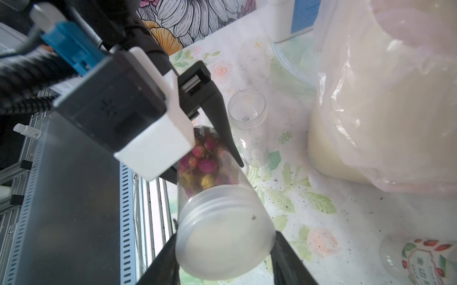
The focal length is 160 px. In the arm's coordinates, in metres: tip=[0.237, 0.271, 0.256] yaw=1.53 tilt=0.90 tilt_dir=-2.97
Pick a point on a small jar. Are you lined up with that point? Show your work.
Small jar: at (247, 108)
Spot straight below the gripper: (225, 239)
Gap right in the picture ≈ 0.011 m
Gap up in the picture ≈ 0.137 m
Picture right, in the arm's axes = (cos(yaw), sin(yaw)) = (cos(1.53), sin(1.53)) = (0.041, 0.999)
Picture up, in the arm's axes = (-sin(yaw), cos(yaw)) = (-0.999, 0.041)
Move = gap right × picture right + gap up × picture up = 0.011 × (0.041, 0.999) + 0.137 × (-0.999, 0.041) = (-0.136, 0.017) m
Target = tip + move = (0.237, 0.271) + (-0.136, 0.017) = (0.101, 0.288) m
Distance to move = √((-0.136)² + 0.017²) = 0.137 m
Lined up (within 0.02 m)? 0.137 ≥ 0.02, so no
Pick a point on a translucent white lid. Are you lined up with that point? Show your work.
Translucent white lid: at (222, 234)
Spot straight below the gripper: (225, 239)
Gap right in the picture ≈ 0.004 m
Gap up in the picture ≈ 0.003 m
Picture right, in the arm's axes = (cos(yaw), sin(yaw)) = (cos(1.53), sin(1.53)) = (0.041, 0.999)
Picture up, in the arm's axes = (-sin(yaw), cos(yaw)) = (-0.999, 0.041)
Move = gap right × picture right + gap up × picture up = 0.004 × (0.041, 0.999) + 0.003 × (-0.999, 0.041) = (-0.003, 0.004) m
Target = tip + move = (0.237, 0.271) + (-0.003, 0.004) = (0.234, 0.275) m
Distance to move = √((-0.003)² + 0.004²) = 0.005 m
Lined up (within 0.02 m)? 0.005 < 0.02, so yes
